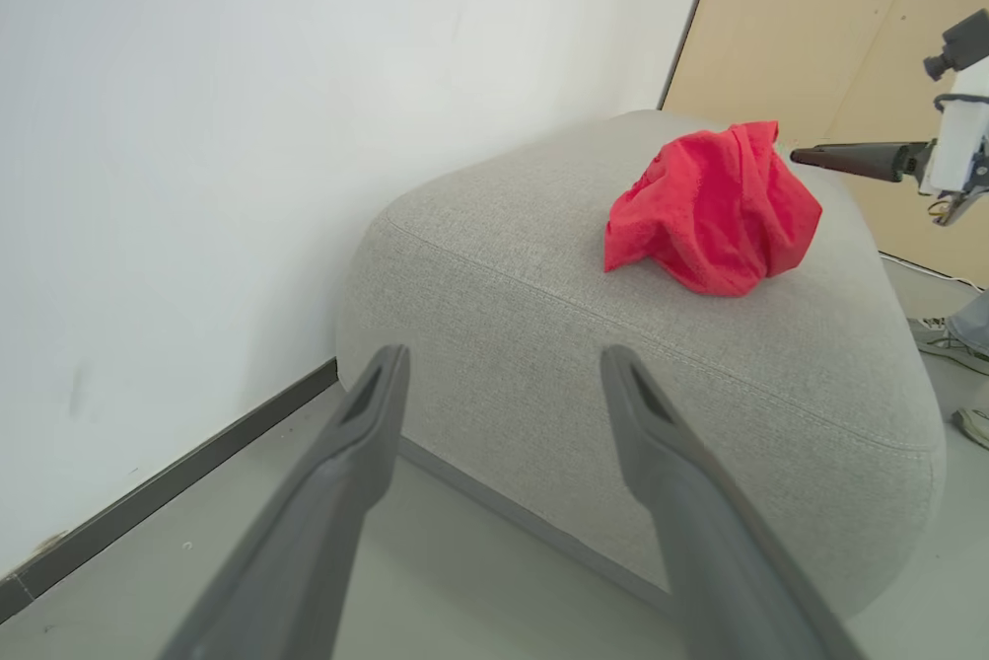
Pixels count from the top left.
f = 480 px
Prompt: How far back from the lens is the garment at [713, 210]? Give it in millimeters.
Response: Approximately 363 mm

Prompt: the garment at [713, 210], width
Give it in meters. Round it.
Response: Approximately 0.16 m

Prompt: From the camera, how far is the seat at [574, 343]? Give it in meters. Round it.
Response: Approximately 0.38 m

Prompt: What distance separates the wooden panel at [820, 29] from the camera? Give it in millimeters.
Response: Approximately 1570 mm

